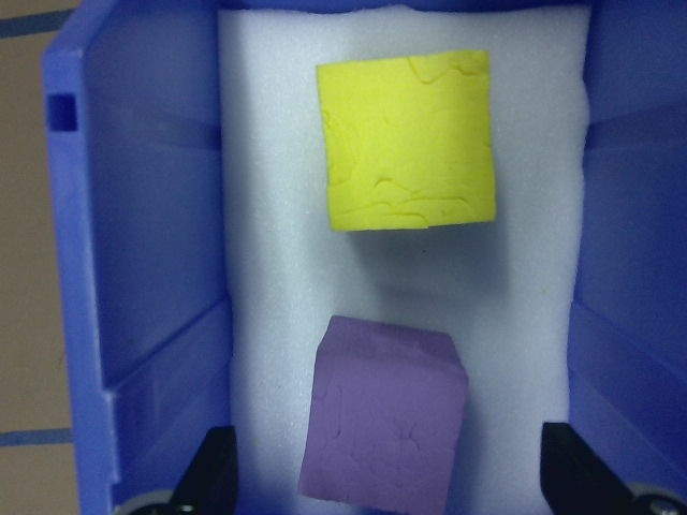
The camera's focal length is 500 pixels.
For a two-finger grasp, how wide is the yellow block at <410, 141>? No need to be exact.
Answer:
58 millimeters
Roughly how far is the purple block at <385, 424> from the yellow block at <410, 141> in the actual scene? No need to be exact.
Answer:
107 millimeters
